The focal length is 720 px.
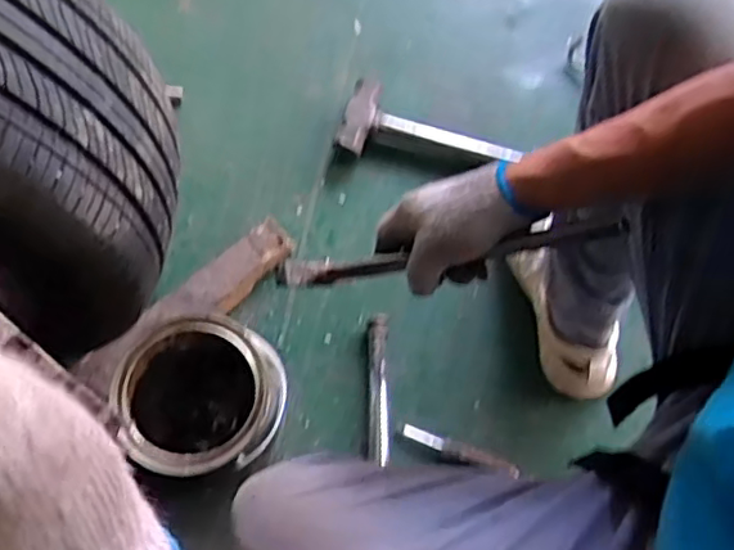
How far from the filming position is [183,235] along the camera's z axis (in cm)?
96.0

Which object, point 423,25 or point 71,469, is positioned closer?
point 71,469

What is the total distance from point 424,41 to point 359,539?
761 mm

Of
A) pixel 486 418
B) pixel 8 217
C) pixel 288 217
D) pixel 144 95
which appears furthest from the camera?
pixel 288 217

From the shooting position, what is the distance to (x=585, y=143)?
50.6 cm

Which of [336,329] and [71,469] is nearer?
[71,469]

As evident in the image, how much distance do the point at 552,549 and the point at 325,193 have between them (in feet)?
1.918

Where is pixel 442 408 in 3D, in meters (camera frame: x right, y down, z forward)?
(0.092, 0.161, 0.875)

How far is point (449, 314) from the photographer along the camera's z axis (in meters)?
0.915

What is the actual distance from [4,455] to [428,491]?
0.500 metres

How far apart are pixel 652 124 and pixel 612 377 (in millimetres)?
433

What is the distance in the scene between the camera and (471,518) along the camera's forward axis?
1.825ft

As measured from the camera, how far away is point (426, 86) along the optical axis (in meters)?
1.058

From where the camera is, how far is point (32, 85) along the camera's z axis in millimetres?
474

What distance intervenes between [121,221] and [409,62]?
2.029ft

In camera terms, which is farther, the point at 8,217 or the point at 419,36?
the point at 419,36

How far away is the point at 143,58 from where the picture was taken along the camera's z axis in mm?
593

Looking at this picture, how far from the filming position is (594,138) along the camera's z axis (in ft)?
1.655

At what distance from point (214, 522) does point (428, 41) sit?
72.9 centimetres

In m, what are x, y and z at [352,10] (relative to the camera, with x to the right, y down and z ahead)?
(-0.021, -0.393, 1.076)

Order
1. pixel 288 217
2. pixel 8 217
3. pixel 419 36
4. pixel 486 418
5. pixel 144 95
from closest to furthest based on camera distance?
pixel 8 217 < pixel 144 95 < pixel 486 418 < pixel 288 217 < pixel 419 36

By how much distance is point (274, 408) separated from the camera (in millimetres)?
761

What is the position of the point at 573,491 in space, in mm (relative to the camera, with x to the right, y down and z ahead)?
(157, 165, 550)
